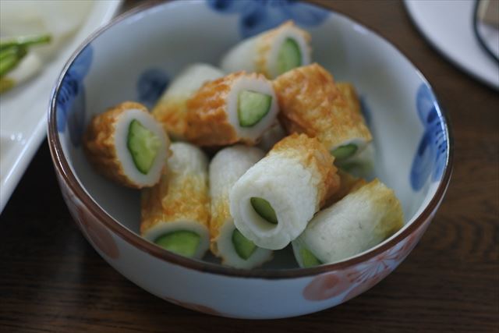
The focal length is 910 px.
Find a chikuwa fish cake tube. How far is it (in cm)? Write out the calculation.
Pixel: (221, 209)
Edge pixels: (227, 148), (235, 267)
Size in pixels = √((235 - 227)² + (267 - 148)²) = 119 px
Real size ≈ 3.9 cm
Distance = focal length × real size / size in pixels = 910 × 3.9 / 119 = 29.8 cm
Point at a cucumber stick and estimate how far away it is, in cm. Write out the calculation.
Pixel: (142, 146)
Edge pixels: (136, 120), (146, 173)
Size in pixels = √((146 - 136)² + (173 - 120)²) = 54 px
Real size ≈ 1.8 cm
Distance = focal length × real size / size in pixels = 910 × 1.8 / 54 = 30.3 cm
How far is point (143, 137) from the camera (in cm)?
31.2
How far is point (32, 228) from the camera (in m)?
0.323
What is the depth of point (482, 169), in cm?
36.1
